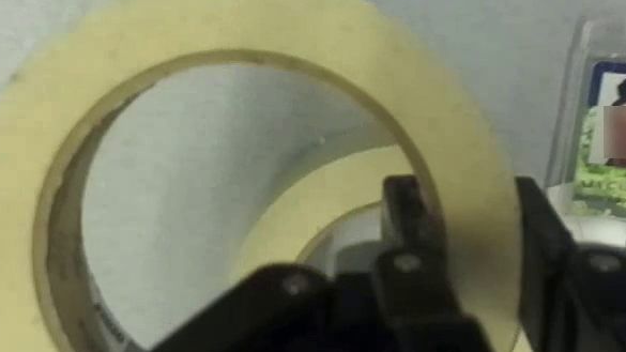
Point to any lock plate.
not visible

What's the z-distance of the surface at (452, 181) from the camera? I need it in cm. Round it. Just the number.
15

Can you see the masking tape? Reply YES or NO.
YES

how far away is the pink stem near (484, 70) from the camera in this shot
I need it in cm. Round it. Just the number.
not in the image

